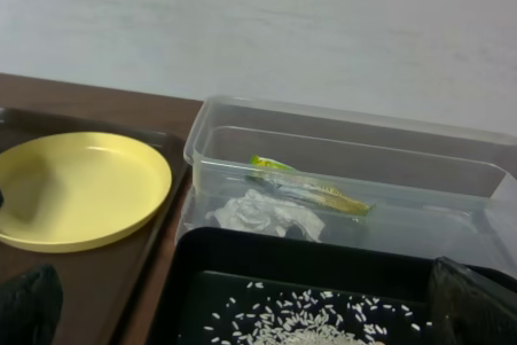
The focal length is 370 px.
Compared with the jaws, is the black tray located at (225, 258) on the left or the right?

left

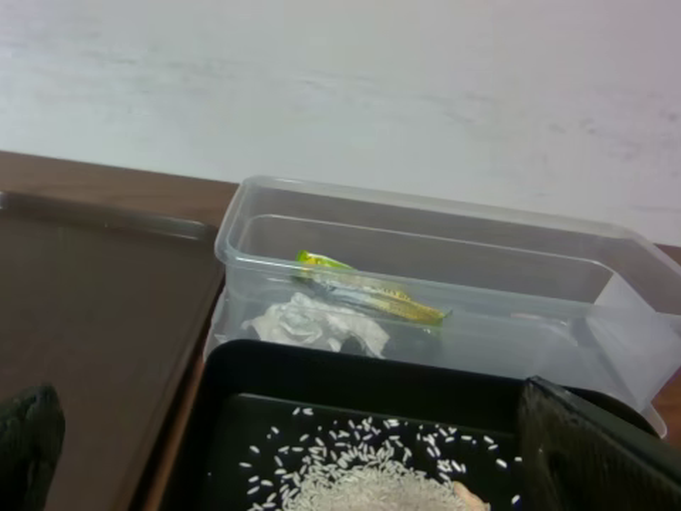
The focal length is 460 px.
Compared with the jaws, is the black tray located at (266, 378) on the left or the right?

left

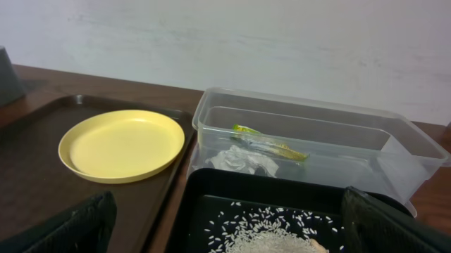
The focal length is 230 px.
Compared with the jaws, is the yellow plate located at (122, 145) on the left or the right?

left

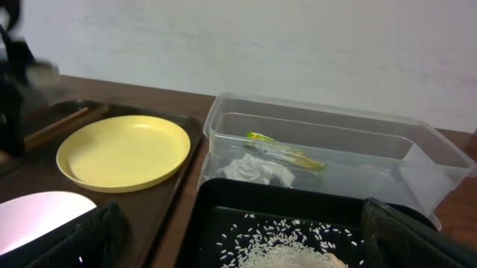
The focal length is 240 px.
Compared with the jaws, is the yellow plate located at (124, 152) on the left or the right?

left

